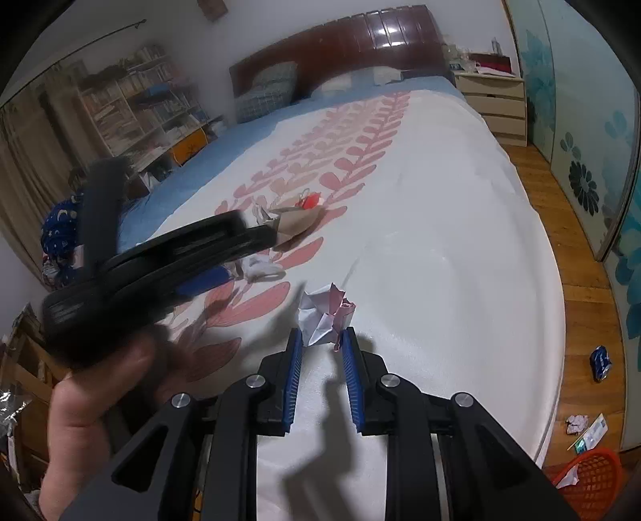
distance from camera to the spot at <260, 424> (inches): 2.6
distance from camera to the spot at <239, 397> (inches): 2.8
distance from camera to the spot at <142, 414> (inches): 3.3
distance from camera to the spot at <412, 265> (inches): 7.9
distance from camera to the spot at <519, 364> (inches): 4.7
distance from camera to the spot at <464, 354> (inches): 5.4
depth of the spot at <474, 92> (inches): 38.6
